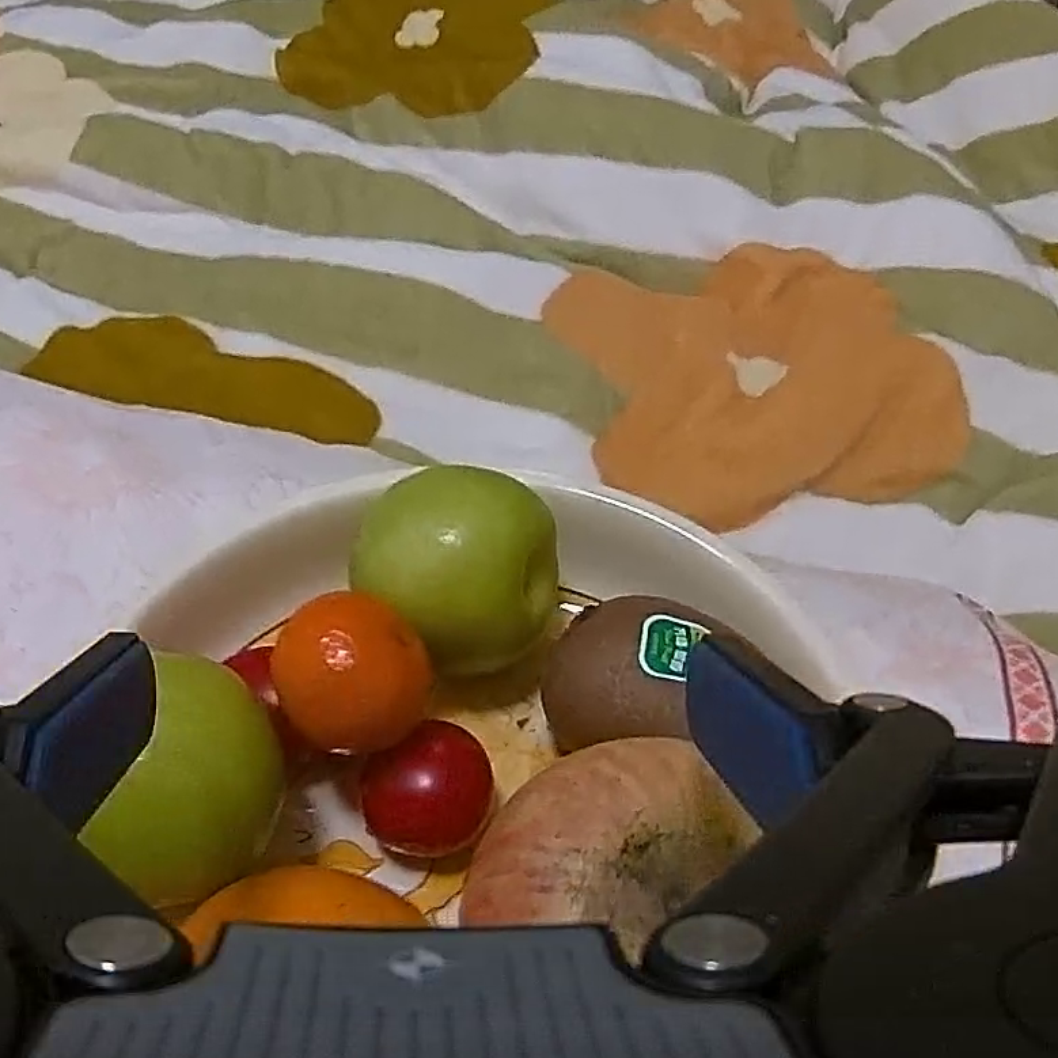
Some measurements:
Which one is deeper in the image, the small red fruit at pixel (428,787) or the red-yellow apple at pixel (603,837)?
The small red fruit.
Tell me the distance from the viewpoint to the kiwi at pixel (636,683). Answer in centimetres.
22.1 cm.
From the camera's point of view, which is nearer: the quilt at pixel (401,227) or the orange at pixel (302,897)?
The orange.
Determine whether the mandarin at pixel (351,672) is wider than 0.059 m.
No.
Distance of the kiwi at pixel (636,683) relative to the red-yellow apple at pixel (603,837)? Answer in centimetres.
5.6 cm.
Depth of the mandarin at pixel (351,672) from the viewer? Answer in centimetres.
21.2 cm.
